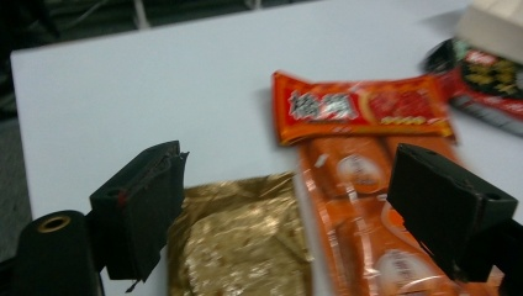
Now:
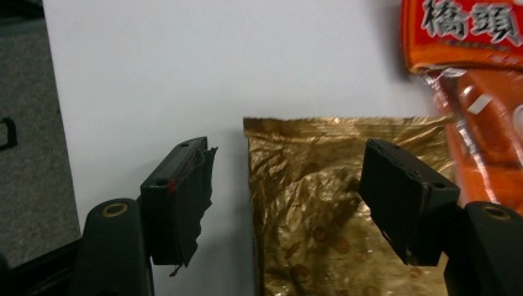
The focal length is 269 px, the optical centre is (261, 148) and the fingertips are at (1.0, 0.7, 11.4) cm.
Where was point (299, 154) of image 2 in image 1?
[197, 209]
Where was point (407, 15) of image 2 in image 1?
[278, 108]
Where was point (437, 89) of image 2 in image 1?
[302, 154]
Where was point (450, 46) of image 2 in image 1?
[308, 124]
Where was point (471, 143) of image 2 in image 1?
[319, 187]
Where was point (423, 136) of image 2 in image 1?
[279, 186]
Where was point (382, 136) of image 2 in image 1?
[252, 190]
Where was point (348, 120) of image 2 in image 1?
[231, 182]
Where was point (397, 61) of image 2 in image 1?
[276, 138]
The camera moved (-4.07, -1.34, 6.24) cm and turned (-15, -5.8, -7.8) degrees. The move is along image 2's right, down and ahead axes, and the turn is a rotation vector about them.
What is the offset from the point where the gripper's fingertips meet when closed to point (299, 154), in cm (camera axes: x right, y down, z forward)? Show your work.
Same point in image 1: (197, 209)
Lens distortion: small
Corrected for the turn = (197, 209) rotated by (15, 5.8, 7.8) degrees = (224, 130)
Parallax in x = 224 - 299 = -75 px
Pixels from centre = 224 - 261 = -37 px
Depth = (focal length * move right - pixels from centre * move ahead) / parallax = (269 * (-4.07) - (-37) * 6.24) / (-75) = (-1094.83 - (-230.88)) / (-75) = -863.95 / (-75) = 11.5 cm
Right of the camera = (x - centre x) * depth / focal length = (299 - 261) * 11.5 / 269 = 1.6 cm
Down from the camera = (y - centre y) * depth / focal length = (154 - 148) * 11.5 / 269 = 0.3 cm
From the fingertips = (right, down, depth) - fingertips = (1.6, 0.3, 11.5) - (1.0, 0.7, 11.4) = (0.6, -0.4, 0.1) cm
Between the fingers? yes
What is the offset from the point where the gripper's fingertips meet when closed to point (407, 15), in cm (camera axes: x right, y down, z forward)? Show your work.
Same point in image 1: (278, 108)
Lens distortion: small
Corrected for the turn = (278, 108) rotated by (15, 5.8, 7.8) degrees = (319, 35)
Parallax in x = 319 - 407 = -88 px
Pixels from centre = 319 - 261 = 58 px
Depth = (focal length * move right - pixels from centre * move ahead) / parallax = (269 * (-4.07) - 58 * 6.24) / (-88) = (-1094.83 - 361.92) / (-88) = -1456.75 / (-88) = 16.6 cm
Right of the camera ~ 9.2 cm
Down from the camera ~ -8.4 cm
From the fingertips = (right, down, depth) - fingertips = (9.2, -8.4, 16.6) - (1.0, 0.7, 11.4) = (8.2, -9.1, 5.2) cm
Between the fingers? no
